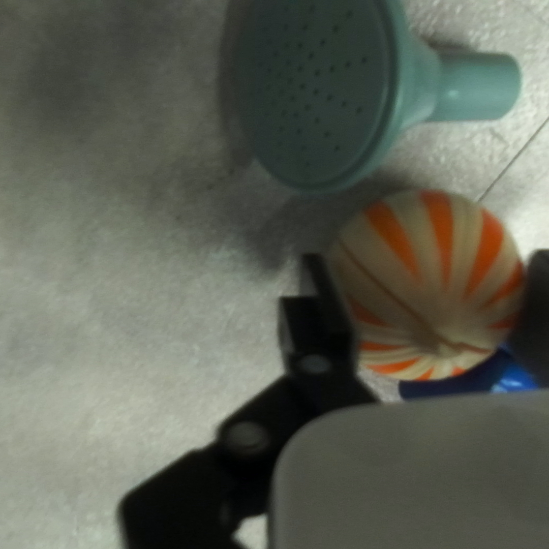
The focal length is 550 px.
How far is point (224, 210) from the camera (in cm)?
16.4
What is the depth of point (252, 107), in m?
0.136
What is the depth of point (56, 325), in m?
0.183
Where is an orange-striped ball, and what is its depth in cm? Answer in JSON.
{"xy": [427, 267], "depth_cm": 12.5}
